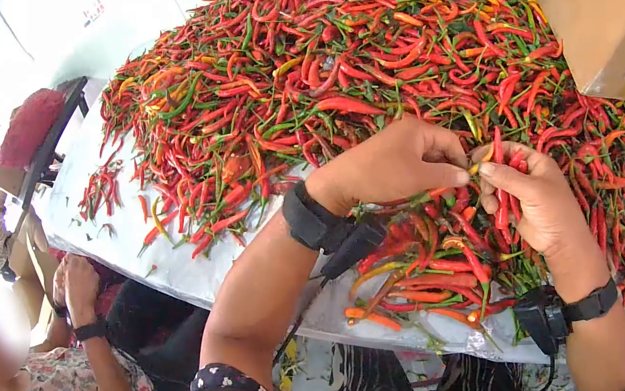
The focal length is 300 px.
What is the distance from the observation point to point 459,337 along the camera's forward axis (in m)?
0.25

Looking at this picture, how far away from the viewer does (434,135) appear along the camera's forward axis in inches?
9.37

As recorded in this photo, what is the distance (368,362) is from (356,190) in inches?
14.60

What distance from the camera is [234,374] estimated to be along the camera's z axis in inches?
8.66

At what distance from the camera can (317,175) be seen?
0.807ft

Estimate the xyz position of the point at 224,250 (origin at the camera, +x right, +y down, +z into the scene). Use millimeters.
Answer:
(-116, 67, 376)

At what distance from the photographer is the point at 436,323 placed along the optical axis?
260 mm

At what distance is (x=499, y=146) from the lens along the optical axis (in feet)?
0.73

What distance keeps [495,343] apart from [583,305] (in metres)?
0.10

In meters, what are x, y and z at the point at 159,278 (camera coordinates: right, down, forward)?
(-0.235, 0.112, 0.394)

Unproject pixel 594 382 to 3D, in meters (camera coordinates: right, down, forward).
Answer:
(0.246, 0.176, 0.142)

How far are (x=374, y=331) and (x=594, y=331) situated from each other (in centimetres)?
21.8

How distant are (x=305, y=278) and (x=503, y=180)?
0.20 m

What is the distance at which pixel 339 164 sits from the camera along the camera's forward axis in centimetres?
24.0

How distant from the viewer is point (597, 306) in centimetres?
15.8

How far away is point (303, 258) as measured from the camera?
0.28 meters
